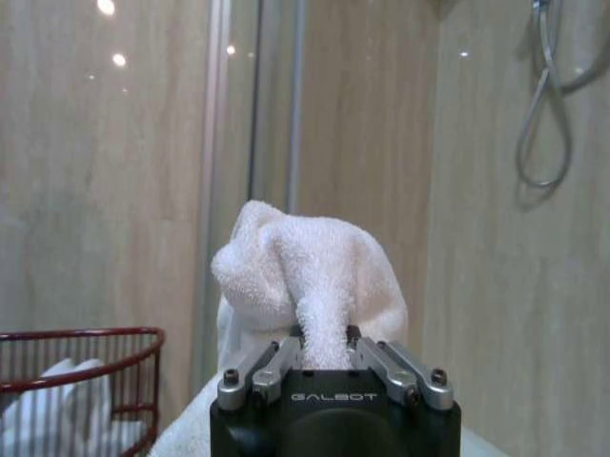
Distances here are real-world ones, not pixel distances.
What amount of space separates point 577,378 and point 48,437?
1124 millimetres

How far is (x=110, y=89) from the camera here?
28.22 inches

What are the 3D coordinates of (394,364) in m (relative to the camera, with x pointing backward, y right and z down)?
(-0.138, 0.039, 0.044)

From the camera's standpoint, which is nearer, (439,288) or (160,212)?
(160,212)

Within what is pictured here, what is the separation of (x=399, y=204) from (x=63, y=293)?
3.118 ft

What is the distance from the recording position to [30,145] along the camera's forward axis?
0.66m

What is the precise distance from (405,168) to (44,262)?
1013mm

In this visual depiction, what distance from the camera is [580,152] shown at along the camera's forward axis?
79.5 centimetres

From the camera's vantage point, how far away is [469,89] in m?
1.08

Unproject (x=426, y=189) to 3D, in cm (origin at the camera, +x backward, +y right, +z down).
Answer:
(-110.1, 42.8, -11.3)

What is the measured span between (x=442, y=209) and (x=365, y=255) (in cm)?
102.0

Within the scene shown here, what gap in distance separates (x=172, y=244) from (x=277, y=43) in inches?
19.62

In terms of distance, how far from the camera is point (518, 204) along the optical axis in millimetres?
914

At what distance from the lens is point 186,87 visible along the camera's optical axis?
30.74 inches

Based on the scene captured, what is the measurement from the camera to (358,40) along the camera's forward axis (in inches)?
38.50

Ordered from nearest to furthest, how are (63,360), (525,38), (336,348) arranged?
(336,348)
(63,360)
(525,38)

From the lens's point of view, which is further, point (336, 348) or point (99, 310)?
point (99, 310)

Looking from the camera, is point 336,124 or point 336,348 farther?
point 336,124

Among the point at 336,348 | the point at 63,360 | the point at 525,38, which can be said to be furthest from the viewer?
the point at 525,38

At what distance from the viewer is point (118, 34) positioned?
0.72m

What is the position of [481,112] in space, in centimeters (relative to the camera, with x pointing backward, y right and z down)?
(-103.0, 58.7, -30.0)

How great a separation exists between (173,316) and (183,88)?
1.416 feet

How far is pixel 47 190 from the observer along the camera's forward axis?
0.68 m
